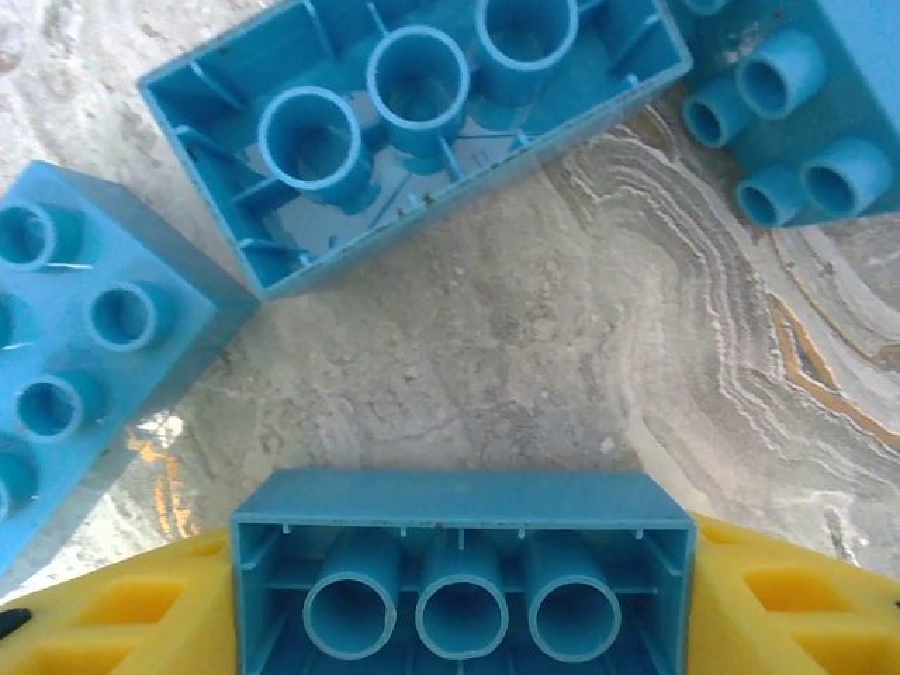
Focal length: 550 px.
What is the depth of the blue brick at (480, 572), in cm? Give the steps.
Actual size ≈ 6.2 cm
Edges: (236, 572), (691, 572)
Size in the image = 691 − 236 = 455 px
Distance = focal length × actual size / size in the image = 550 × 6.2 / 455 = 7.5 cm
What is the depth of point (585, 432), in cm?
9.9
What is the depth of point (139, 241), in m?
0.075
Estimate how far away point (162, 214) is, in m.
0.092
